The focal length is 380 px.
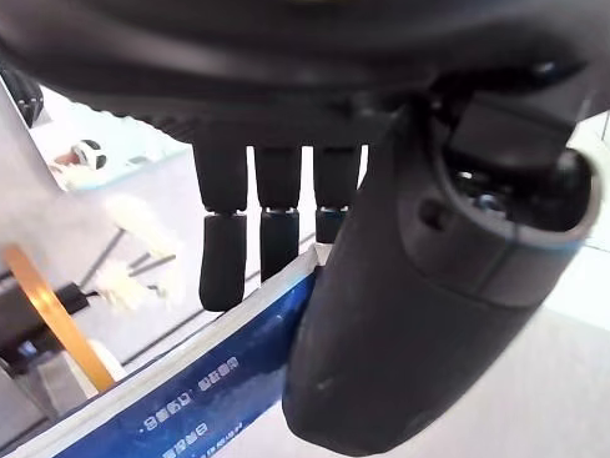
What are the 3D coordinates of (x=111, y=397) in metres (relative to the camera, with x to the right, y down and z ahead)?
(-0.052, 0.046, 0.101)

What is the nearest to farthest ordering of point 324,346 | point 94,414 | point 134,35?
1. point 134,35
2. point 324,346
3. point 94,414

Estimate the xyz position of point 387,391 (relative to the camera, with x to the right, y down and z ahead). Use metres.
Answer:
(0.017, 0.033, 0.075)

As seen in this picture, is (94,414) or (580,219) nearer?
(580,219)

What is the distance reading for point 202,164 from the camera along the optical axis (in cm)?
13.1

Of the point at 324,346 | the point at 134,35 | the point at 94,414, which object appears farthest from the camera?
the point at 94,414

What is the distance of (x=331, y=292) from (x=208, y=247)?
0.079 meters

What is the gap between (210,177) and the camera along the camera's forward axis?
13.3 centimetres

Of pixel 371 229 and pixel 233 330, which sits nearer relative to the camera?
pixel 371 229

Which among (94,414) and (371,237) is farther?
(94,414)

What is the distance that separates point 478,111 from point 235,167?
94 millimetres

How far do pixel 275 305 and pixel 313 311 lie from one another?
37 millimetres

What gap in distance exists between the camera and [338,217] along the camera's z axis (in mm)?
137

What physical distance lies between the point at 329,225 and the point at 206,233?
4.7 centimetres

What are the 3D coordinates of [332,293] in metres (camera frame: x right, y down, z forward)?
(0.006, 0.013, 0.073)

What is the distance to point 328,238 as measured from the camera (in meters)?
0.137

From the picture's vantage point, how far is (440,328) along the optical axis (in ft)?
0.203

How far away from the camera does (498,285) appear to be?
5.5 cm

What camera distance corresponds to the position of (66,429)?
9.7 centimetres

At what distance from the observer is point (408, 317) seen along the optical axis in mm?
63

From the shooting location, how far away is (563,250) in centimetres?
5.2

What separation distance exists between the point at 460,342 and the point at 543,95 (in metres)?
0.039

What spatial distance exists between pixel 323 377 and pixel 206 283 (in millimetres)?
71
